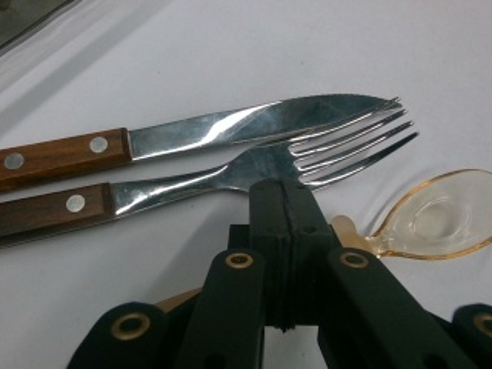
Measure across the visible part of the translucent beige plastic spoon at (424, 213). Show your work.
Real span: about 2.7 cm
Edges: (414, 188), (442, 258)
Apparent span = sqrt((442 - 414)^2 + (258 - 188)^2) = 75 px
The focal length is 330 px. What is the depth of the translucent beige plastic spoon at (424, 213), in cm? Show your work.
Distance = focal length * real span / apparent span = 330 * 2.7 / 75 = 11.9 cm
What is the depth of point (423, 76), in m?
0.147
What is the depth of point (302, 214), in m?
0.083
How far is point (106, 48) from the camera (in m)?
0.144
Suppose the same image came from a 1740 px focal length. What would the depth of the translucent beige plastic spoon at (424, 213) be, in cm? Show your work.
Distance = focal length * real span / apparent span = 1740 * 2.7 / 75 = 62.6 cm
